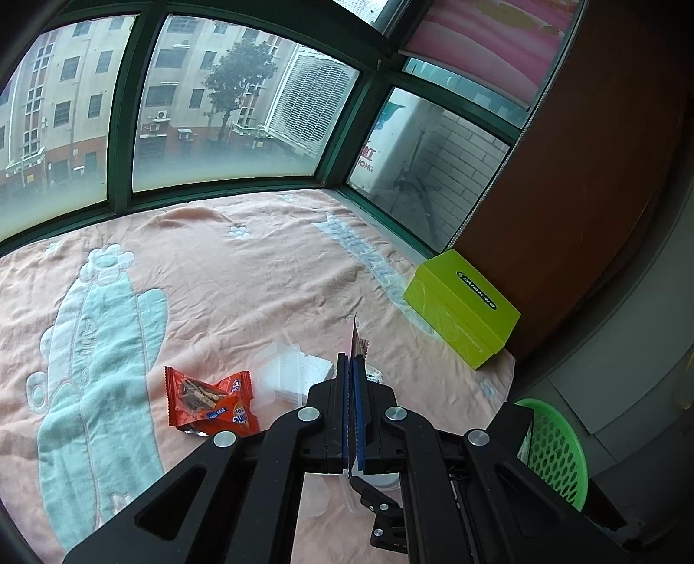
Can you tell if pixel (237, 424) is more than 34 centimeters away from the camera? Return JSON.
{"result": false}
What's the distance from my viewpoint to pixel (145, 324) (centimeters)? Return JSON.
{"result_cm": 26.8}
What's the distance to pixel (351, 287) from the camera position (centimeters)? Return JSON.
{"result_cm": 48.4}
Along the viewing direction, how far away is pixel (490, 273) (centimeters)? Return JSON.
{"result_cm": 52.2}
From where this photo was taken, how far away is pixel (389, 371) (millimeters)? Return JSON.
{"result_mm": 376}
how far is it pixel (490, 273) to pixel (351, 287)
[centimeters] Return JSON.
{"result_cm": 31.1}
